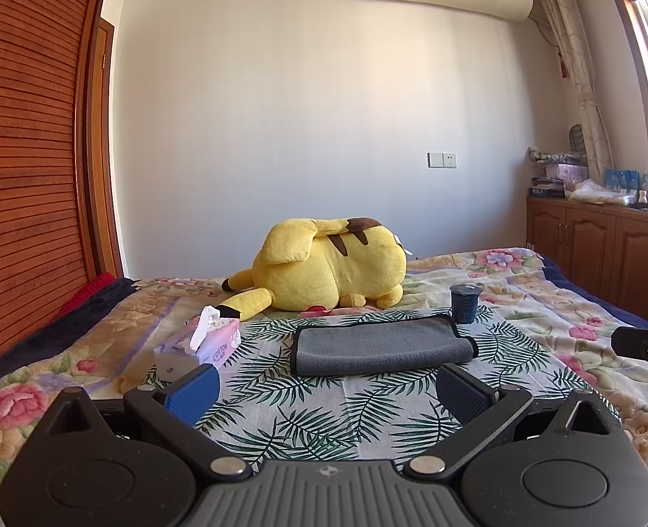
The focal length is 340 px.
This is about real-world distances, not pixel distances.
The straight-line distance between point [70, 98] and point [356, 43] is 1466 mm.
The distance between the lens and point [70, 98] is 677 mm.
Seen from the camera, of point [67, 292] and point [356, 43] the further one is point [356, 43].
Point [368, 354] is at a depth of 502 mm.
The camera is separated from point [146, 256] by 1806 mm.
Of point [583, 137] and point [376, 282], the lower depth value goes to point [376, 282].
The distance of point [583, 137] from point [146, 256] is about 2625 mm.
